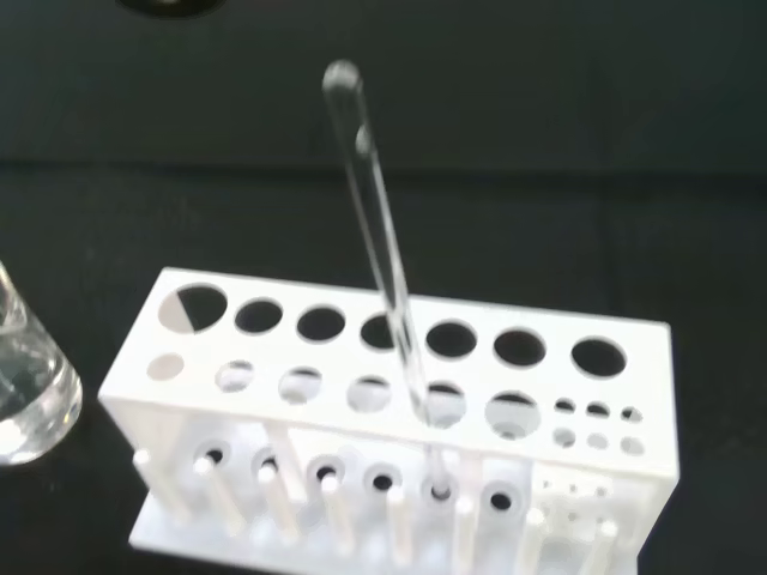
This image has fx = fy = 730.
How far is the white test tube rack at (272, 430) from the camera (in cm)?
28.7
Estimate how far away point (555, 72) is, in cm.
57.3
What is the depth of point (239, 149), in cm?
53.8
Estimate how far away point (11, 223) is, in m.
0.501
